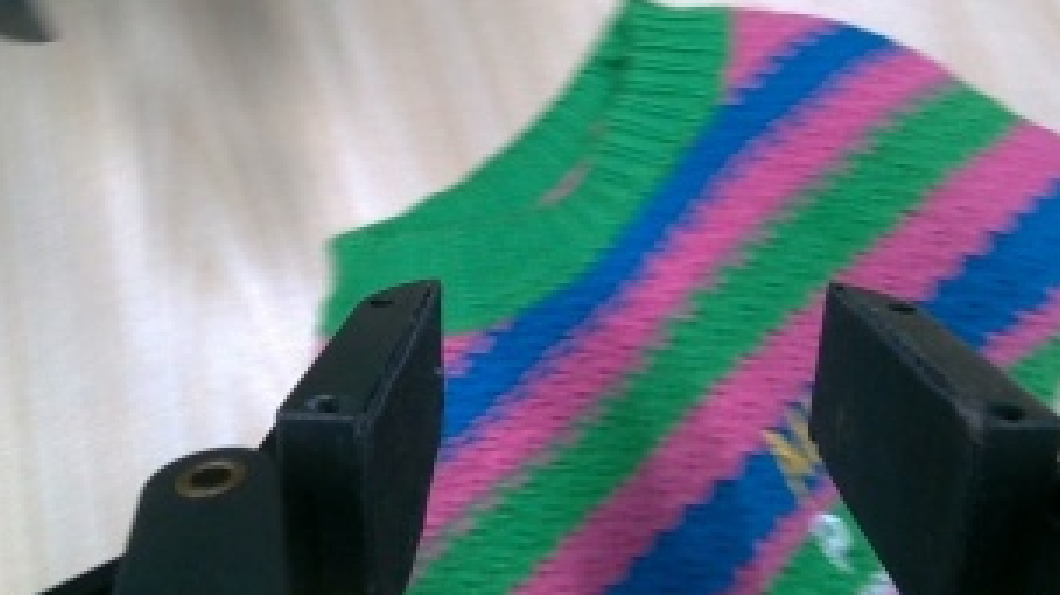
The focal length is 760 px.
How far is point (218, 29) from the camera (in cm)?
20.5
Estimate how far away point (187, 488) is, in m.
0.06
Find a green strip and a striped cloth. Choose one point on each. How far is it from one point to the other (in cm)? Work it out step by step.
Green strip: pixel (925, 148), depth ≈ 17.1 cm
Striped cloth: pixel (760, 159), depth ≈ 17.4 cm
Difference in the image plane ≈ 3.6 cm
Depth difference = 17.4 - 17.1 = 0.3 cm
Total distance = √(difference in the image plane² + depth difference²) = √(3.6² + 0.3²) = 3.6 cm
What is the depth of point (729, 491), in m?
0.15
